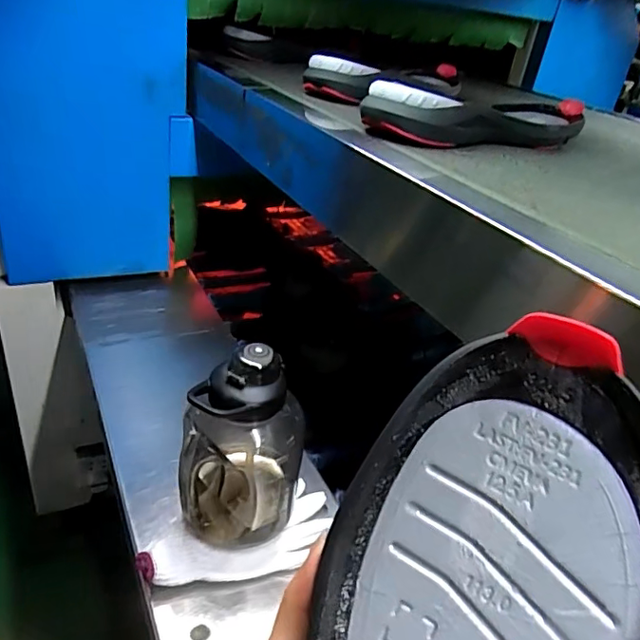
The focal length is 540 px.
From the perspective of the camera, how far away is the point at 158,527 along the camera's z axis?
0.600 m

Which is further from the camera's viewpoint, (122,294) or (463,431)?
(122,294)

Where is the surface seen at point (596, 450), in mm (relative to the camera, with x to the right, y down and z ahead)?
(101, 48, 198)

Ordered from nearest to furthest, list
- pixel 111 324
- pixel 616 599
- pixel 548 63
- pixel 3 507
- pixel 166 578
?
pixel 616 599
pixel 166 578
pixel 111 324
pixel 548 63
pixel 3 507

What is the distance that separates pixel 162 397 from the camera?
805 mm

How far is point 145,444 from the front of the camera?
70.6cm

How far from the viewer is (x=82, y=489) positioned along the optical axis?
1.224m

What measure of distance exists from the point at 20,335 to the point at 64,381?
126 mm

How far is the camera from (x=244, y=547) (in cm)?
58.9

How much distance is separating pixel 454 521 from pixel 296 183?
494 mm

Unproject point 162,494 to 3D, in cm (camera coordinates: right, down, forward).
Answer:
(-18.7, 20.7, 64.6)

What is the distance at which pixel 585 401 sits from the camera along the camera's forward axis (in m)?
0.201

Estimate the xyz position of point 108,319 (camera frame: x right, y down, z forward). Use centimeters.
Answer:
(-36.6, -0.1, 94.1)

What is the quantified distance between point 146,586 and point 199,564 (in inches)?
2.13

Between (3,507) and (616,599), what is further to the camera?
(3,507)

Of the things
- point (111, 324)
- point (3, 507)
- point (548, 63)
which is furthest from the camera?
point (3, 507)

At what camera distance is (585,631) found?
0.603ft

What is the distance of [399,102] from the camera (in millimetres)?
529

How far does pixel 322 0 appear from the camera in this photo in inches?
35.22

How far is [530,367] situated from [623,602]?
84 mm

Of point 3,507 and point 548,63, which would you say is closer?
point 548,63

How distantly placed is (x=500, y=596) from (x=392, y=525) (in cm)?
4.5

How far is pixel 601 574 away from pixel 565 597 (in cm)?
1.5
